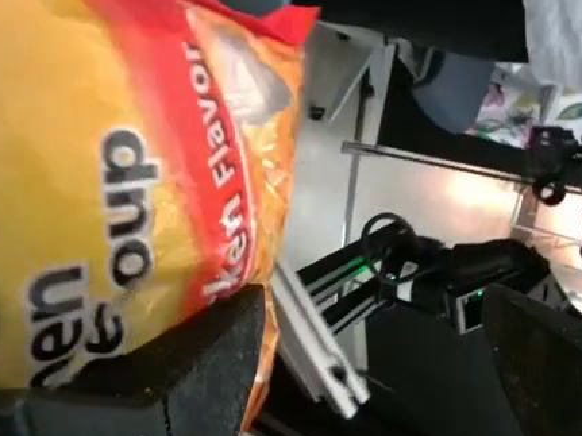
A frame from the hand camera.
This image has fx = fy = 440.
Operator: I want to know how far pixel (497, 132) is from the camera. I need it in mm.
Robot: 1783 mm or so.
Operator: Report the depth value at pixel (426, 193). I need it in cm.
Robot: 237.2 cm from the camera.
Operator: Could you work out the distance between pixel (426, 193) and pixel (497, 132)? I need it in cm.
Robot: Around 64.3 cm.
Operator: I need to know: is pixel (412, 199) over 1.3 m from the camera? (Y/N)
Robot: Y
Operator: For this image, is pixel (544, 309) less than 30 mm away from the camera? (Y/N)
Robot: N
